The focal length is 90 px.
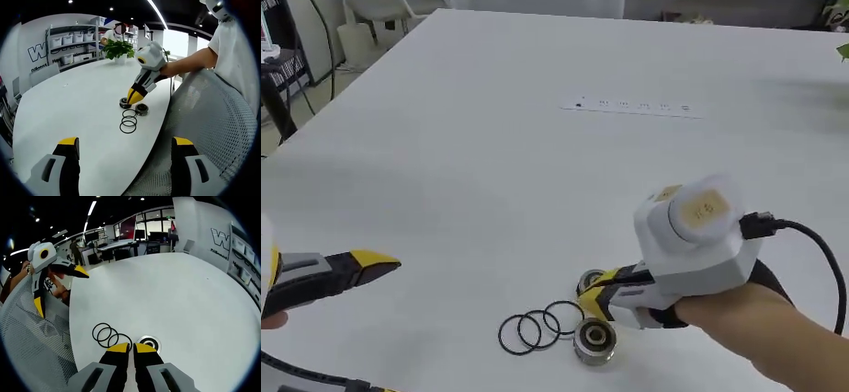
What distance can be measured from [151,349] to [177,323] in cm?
11.0

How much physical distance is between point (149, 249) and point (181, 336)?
196.9 cm

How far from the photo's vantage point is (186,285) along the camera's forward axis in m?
0.27

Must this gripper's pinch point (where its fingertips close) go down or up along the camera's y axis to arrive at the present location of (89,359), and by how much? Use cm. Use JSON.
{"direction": "down", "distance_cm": 4.8}

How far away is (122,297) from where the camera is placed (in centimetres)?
24.3

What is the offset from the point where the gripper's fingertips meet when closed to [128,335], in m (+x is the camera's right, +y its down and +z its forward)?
(-0.009, 0.006, 0.030)

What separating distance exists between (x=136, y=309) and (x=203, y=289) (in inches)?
10.82

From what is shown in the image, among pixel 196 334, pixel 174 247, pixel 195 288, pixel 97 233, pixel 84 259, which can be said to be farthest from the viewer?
pixel 84 259

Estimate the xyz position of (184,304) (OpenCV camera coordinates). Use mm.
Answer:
(142, 13, 200)

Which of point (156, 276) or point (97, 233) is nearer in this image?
point (156, 276)

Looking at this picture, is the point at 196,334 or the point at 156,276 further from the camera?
the point at 156,276

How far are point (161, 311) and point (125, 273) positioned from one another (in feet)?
0.79

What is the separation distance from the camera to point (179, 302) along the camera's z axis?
0.681 feet

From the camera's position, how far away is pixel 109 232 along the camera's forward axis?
302.7 cm

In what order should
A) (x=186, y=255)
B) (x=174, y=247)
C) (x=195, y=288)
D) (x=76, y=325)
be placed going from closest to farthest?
(x=76, y=325)
(x=195, y=288)
(x=186, y=255)
(x=174, y=247)

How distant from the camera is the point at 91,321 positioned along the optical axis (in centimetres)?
18.5

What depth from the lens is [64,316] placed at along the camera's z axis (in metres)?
0.21

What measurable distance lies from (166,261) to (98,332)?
531mm

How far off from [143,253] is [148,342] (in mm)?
1951

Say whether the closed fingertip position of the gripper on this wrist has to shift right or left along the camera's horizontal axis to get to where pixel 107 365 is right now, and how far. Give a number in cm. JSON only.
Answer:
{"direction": "left", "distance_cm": 2.2}

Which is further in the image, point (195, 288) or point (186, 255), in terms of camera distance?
point (186, 255)

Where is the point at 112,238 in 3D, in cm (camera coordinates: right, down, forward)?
(-89.6, -290.2, 323.3)

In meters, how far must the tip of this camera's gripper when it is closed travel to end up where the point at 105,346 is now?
0.06

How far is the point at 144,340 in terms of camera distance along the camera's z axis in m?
0.13

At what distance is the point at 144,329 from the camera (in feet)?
0.53

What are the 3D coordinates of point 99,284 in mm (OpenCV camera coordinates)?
(-122, -62, 313)

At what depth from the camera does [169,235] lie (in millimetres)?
1562
